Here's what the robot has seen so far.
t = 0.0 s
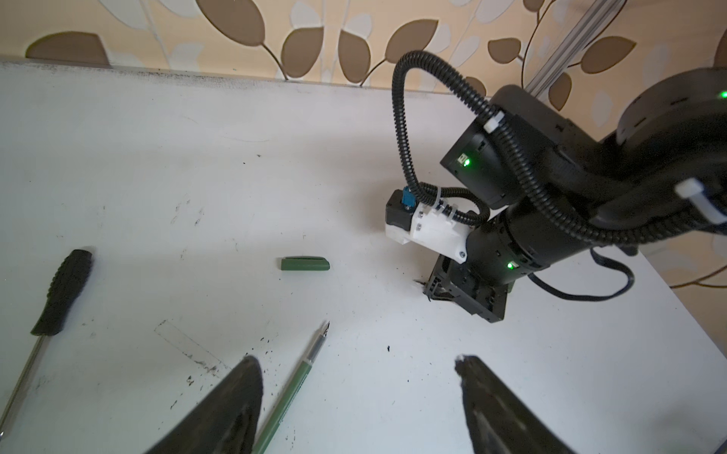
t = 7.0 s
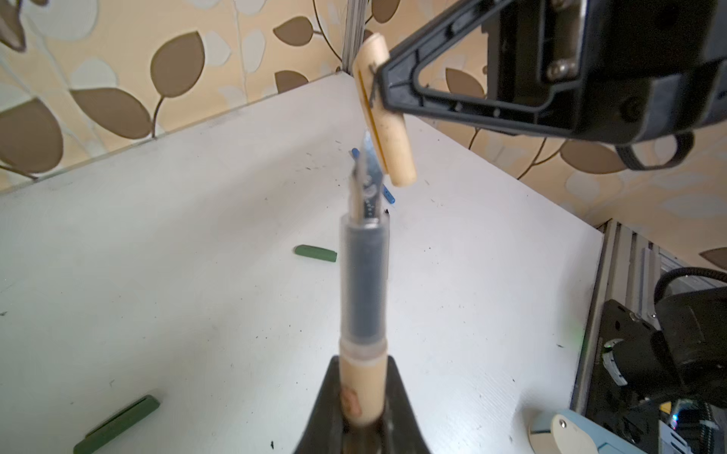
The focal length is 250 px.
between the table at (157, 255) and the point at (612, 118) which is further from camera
the table at (157, 255)
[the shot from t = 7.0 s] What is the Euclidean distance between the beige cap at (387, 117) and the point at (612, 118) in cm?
about 8.4 cm
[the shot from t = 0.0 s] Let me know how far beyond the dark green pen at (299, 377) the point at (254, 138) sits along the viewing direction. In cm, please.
about 14.3 cm
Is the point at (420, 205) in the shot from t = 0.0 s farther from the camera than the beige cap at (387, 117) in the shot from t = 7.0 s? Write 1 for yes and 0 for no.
1
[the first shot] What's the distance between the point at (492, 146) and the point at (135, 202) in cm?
about 38.3 cm
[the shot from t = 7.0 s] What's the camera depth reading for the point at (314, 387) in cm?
about 27.1 cm
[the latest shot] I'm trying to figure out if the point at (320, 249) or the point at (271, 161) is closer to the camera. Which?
the point at (320, 249)
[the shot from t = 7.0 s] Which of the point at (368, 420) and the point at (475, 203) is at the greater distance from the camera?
the point at (475, 203)
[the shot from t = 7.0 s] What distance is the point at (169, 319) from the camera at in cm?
about 28.6 cm
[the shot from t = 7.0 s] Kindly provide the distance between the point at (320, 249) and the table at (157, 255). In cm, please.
about 20.6 cm
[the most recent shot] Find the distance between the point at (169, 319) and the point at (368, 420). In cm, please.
about 31.9 cm
